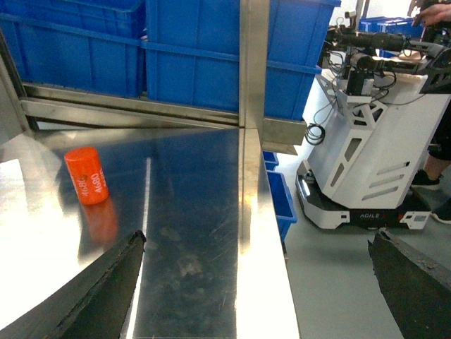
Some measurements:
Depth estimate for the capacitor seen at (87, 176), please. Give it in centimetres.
Around 43.4 centimetres
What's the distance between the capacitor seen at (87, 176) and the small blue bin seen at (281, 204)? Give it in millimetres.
Around 893 millimetres
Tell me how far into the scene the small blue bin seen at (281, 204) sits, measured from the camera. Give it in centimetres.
Around 120.2 centimetres
